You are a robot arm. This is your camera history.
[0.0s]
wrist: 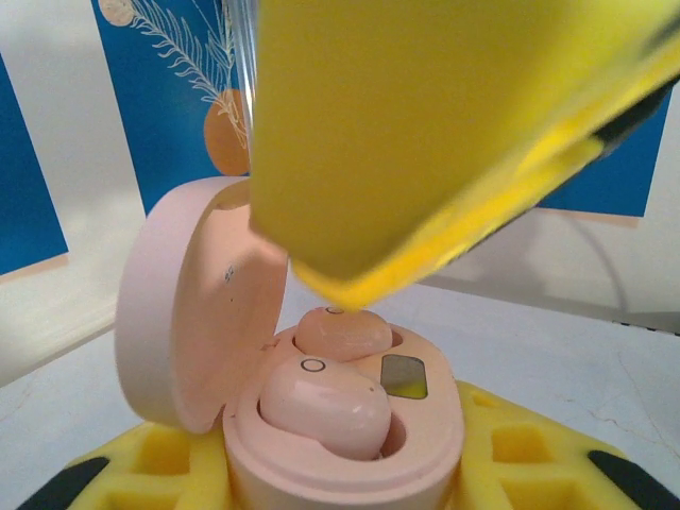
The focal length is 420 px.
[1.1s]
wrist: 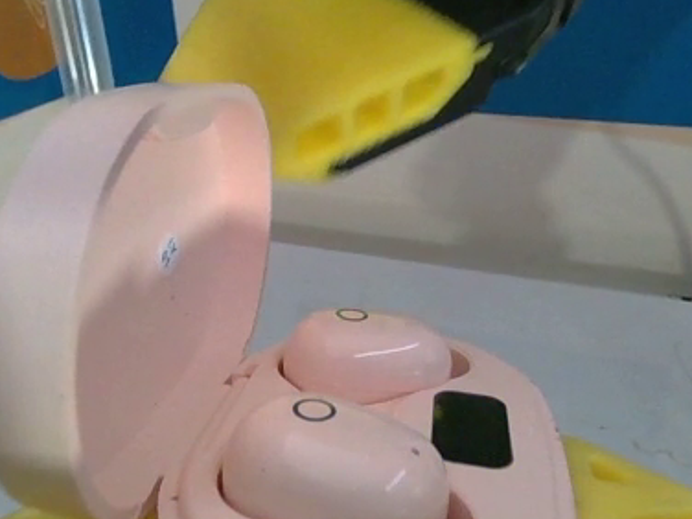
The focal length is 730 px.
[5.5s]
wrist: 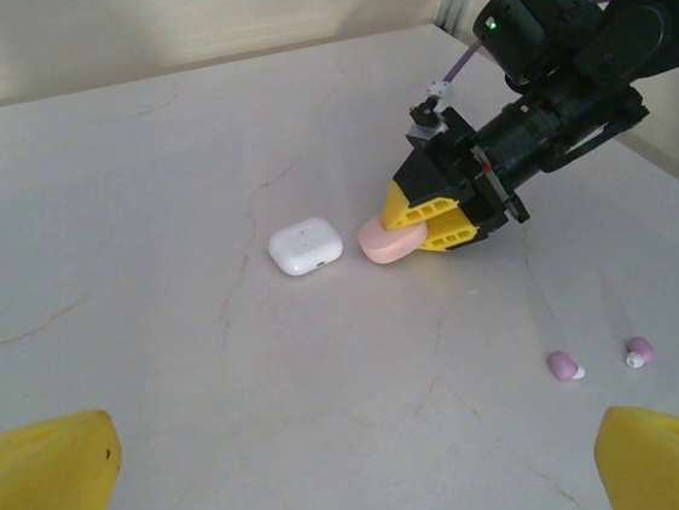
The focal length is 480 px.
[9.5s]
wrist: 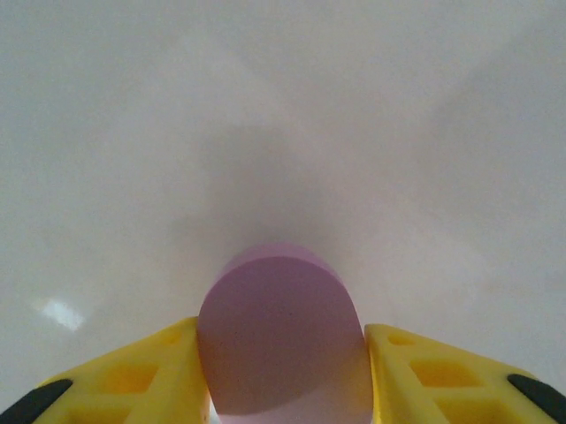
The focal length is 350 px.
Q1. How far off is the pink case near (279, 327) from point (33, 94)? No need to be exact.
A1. 10 centimetres.

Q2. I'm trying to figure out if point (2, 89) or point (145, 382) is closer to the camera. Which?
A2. Point (145, 382).

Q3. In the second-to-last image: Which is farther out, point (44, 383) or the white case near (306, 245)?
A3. The white case near (306, 245).

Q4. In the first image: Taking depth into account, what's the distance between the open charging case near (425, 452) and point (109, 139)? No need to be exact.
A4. 67 centimetres.

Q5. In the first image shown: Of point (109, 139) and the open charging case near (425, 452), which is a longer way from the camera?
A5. Point (109, 139).

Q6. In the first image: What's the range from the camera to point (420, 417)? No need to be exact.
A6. 8 centimetres.

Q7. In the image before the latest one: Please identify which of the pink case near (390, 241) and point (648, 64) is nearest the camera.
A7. Point (648, 64).

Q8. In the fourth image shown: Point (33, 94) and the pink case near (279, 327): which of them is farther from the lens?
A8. Point (33, 94).

